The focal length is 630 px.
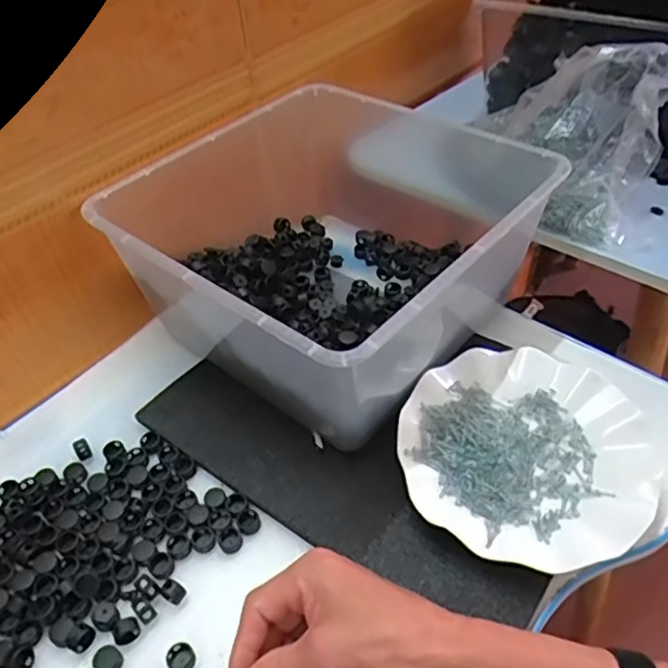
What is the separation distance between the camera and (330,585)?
1.159ft

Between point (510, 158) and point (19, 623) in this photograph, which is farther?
point (510, 158)

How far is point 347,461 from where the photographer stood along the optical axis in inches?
19.48

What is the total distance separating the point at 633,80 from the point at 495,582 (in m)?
0.432

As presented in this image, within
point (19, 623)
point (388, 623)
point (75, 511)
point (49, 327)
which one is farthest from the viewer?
point (49, 327)

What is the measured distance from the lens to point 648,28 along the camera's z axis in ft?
1.936

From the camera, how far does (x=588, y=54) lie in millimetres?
550

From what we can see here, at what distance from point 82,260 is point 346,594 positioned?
367 millimetres

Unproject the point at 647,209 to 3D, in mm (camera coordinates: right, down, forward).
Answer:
(307, -122, 614)

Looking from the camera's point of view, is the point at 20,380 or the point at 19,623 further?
the point at 20,380

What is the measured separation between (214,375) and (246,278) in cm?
10.1

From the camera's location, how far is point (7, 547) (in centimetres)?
45.6

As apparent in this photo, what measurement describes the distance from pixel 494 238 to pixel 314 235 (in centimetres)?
29.0

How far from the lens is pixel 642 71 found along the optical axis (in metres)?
0.534

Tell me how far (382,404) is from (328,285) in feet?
0.616

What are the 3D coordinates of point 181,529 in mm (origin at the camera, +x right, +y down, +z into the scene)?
(-113, 145, 462)

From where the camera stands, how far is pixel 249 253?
63.1cm

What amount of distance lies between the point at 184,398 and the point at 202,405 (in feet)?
0.066

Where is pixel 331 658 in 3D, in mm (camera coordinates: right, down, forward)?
(-1, 171, 329)

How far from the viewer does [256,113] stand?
631 mm

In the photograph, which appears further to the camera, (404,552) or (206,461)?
(206,461)

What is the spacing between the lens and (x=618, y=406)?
1.596ft

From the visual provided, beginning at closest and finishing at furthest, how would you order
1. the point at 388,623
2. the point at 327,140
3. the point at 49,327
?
1. the point at 388,623
2. the point at 49,327
3. the point at 327,140
